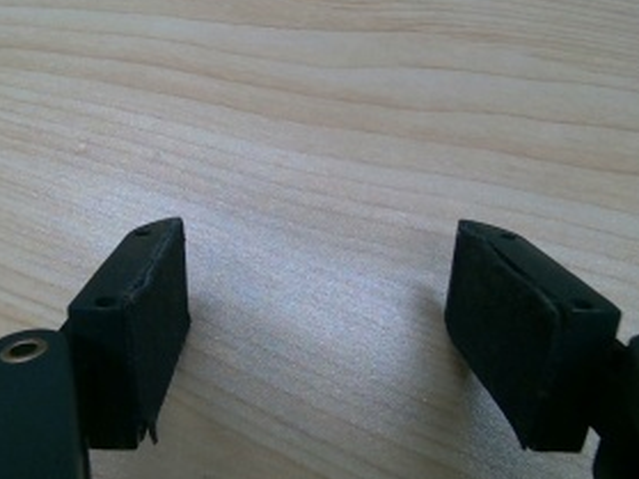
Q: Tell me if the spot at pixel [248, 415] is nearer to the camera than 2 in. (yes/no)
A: no
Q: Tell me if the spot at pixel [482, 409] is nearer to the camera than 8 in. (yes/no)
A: yes
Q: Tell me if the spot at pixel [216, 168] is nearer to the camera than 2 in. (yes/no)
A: no
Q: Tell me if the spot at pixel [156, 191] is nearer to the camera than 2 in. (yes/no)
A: no
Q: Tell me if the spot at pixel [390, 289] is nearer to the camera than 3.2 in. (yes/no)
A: no
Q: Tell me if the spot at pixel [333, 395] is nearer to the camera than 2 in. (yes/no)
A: no
